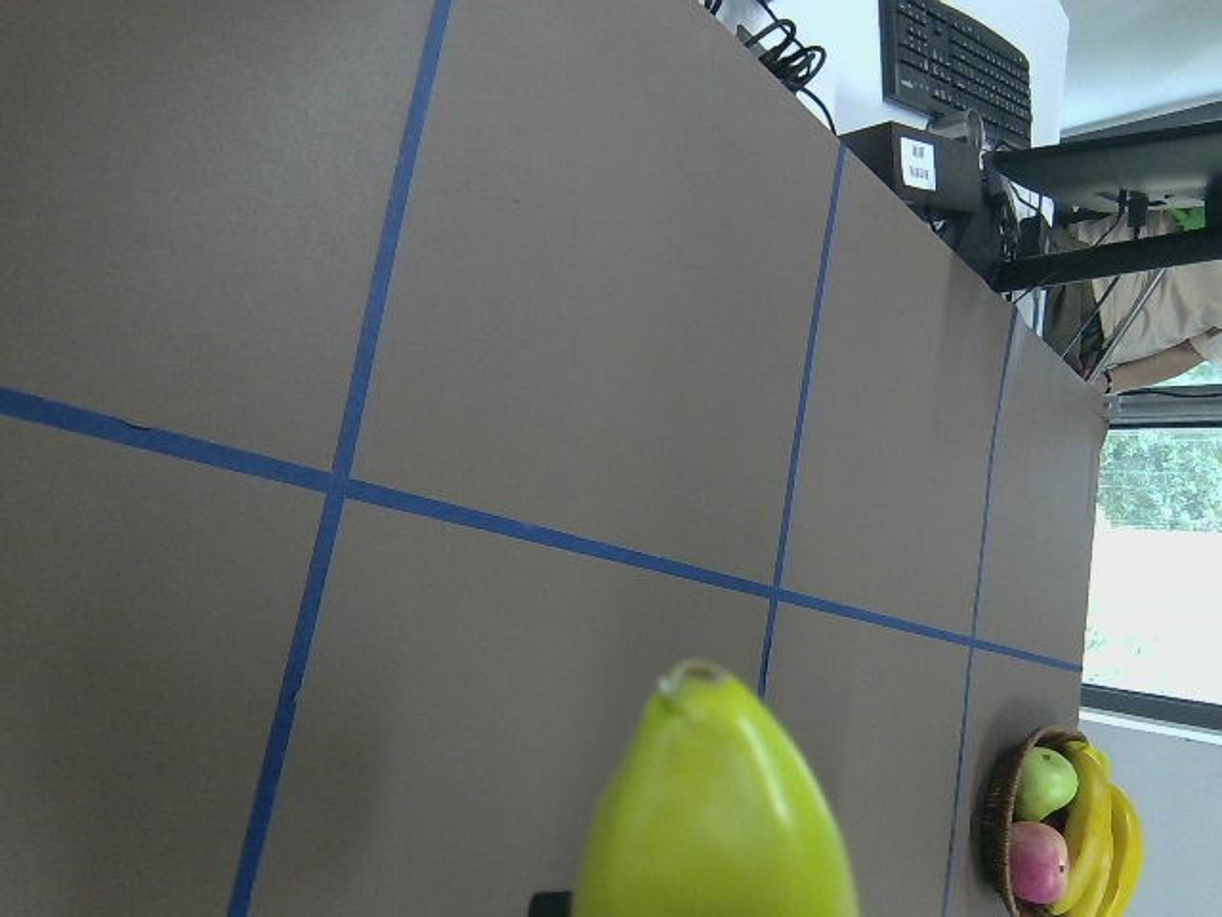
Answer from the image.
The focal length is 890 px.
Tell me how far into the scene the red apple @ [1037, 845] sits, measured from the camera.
38 in
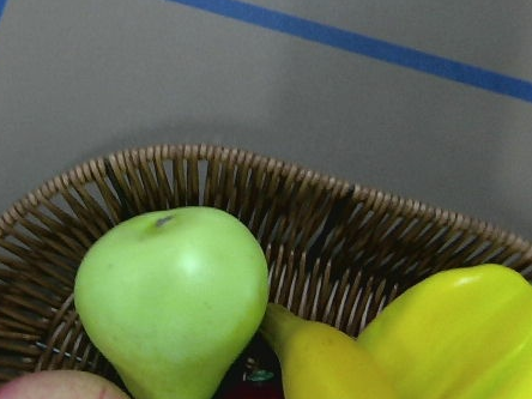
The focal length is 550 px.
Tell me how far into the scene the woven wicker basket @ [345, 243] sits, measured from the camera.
10 in
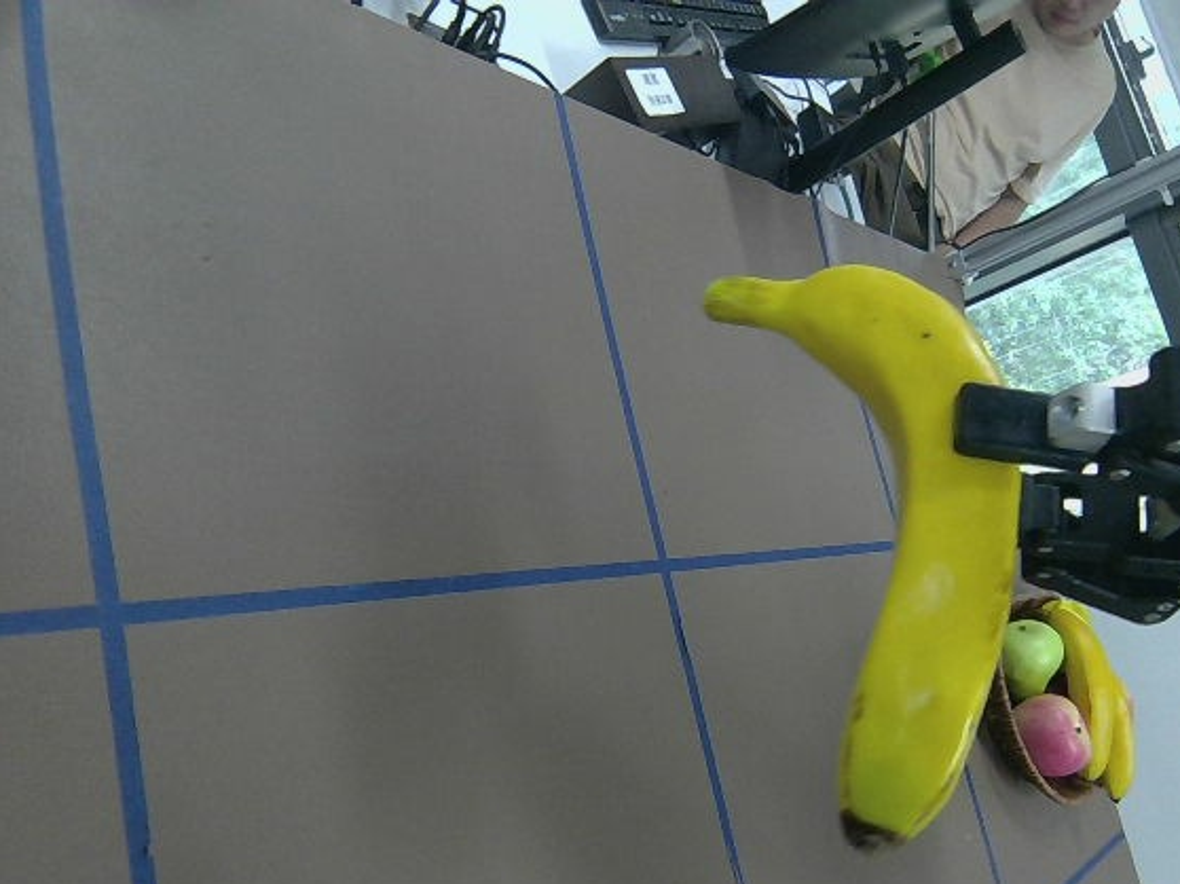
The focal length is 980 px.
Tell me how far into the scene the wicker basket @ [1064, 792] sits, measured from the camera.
41 in
